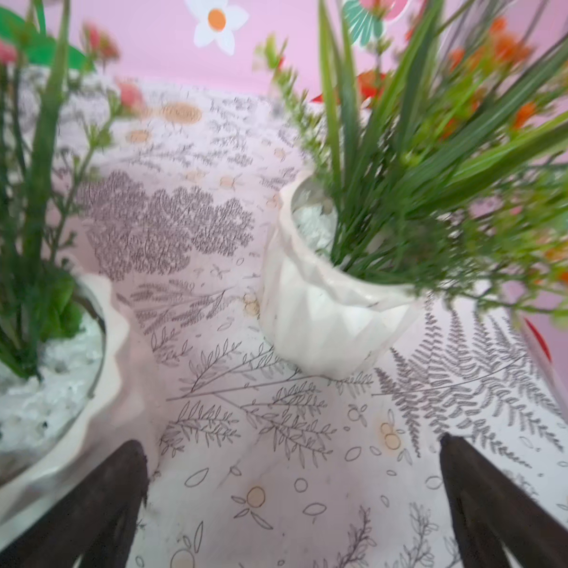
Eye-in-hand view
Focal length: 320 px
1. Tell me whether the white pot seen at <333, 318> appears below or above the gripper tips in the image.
above
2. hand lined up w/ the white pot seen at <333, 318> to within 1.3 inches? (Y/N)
Y
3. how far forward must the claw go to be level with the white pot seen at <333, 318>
0.060 metres
